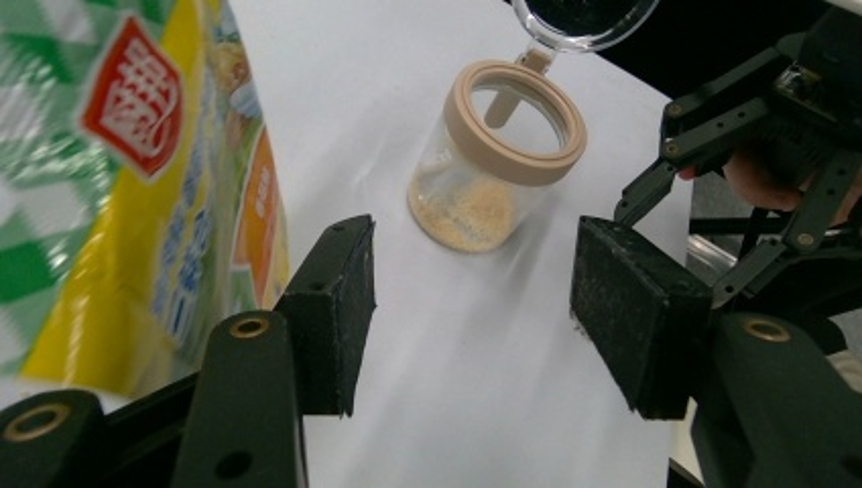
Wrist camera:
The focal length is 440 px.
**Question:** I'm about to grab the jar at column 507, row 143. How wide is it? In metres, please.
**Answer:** 0.071 metres

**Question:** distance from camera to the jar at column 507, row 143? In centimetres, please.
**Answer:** 22.1 centimetres

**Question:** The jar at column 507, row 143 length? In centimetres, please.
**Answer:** 11.6 centimetres

